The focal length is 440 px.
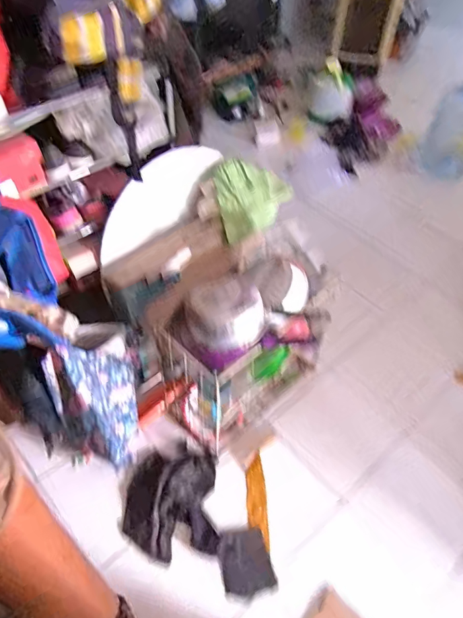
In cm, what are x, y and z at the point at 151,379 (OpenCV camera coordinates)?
(-25.5, 22.3, 140.7)

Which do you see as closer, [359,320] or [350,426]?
[350,426]

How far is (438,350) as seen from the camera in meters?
1.618

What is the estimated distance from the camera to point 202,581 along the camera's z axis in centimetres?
110.5

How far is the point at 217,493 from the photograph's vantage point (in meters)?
1.207

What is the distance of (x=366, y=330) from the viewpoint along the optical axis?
164.0cm

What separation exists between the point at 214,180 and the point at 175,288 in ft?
1.120

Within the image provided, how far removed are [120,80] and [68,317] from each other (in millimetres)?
568

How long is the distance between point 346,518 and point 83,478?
728mm

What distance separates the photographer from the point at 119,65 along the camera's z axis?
1009 mm

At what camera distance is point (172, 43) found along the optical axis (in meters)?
1.093

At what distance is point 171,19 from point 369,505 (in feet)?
4.431

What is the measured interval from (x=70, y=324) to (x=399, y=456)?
104.3 centimetres

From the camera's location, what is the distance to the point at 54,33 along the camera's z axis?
3.160 ft

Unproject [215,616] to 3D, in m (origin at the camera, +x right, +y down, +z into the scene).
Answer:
(-0.038, 0.743, 1.070)

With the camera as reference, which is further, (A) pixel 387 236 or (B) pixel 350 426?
(A) pixel 387 236

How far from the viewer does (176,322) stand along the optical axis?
1.056m

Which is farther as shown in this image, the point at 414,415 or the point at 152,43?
the point at 414,415

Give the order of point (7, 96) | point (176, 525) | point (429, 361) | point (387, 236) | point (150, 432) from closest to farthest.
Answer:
point (7, 96) → point (176, 525) → point (150, 432) → point (429, 361) → point (387, 236)

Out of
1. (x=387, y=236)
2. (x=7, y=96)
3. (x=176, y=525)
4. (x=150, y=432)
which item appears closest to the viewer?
(x=7, y=96)

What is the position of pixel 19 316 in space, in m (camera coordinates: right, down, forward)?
(-0.369, 0.012, 0.770)

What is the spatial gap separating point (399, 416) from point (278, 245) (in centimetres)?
69.3

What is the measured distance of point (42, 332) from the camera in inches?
31.72
